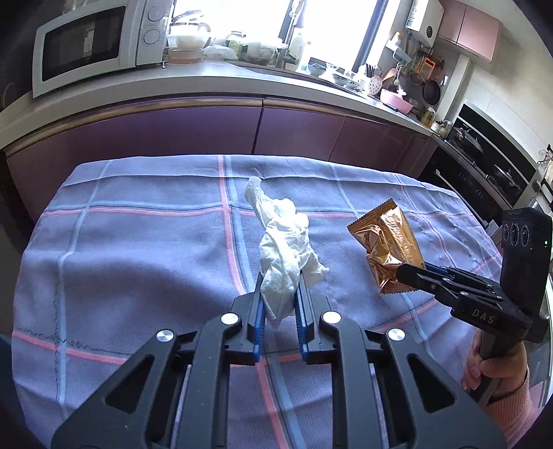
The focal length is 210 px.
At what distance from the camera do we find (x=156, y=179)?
0.701 ft

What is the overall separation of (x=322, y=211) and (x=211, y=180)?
0.138 metres

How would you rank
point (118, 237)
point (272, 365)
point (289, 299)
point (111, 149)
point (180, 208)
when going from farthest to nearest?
point (111, 149) > point (180, 208) > point (118, 237) > point (272, 365) > point (289, 299)

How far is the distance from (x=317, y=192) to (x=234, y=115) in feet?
1.097

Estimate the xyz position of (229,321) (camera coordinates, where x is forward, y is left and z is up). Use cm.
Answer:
(7.6, 1.9, -3.9)

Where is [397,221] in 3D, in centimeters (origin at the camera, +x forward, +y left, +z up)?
(19.1, -11.9, 0.2)

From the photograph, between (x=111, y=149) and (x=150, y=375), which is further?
(x=111, y=149)

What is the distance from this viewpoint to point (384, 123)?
0.813 m

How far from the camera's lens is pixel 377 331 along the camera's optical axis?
162 mm

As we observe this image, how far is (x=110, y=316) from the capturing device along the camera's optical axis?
10.6cm

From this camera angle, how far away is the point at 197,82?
359 millimetres

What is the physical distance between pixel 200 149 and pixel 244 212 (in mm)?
354

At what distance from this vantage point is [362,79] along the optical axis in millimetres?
1202

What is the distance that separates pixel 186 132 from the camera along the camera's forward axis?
43.4cm

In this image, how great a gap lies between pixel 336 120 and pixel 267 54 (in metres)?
0.519

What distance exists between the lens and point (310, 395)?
11.4 cm

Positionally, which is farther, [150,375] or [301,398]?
[301,398]
